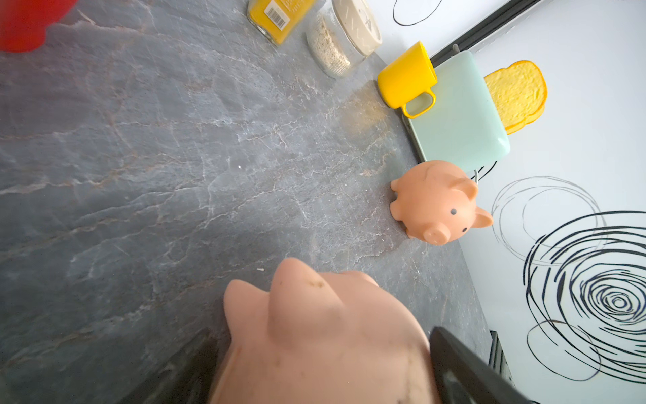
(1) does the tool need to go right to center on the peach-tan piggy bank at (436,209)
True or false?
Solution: true
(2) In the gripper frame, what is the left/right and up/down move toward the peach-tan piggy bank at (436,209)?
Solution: right 0.148 meters and down 0.048 meters
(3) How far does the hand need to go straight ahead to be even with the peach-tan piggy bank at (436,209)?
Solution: 0.193 meters
